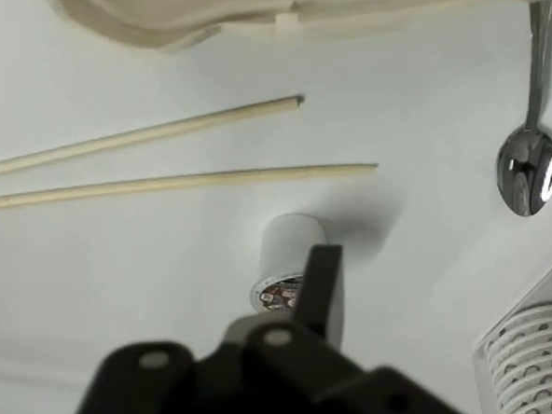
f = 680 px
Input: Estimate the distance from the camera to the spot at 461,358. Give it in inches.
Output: 21.7 inches.
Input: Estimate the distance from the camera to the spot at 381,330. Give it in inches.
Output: 20.0 inches.
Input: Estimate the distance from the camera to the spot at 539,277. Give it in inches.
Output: 18.3 inches.
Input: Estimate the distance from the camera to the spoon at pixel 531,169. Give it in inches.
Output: 14.7 inches.
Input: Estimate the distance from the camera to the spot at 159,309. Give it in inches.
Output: 18.5 inches.
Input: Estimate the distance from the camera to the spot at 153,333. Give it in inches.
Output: 19.3 inches.
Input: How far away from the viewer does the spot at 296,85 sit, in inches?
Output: 13.1 inches.
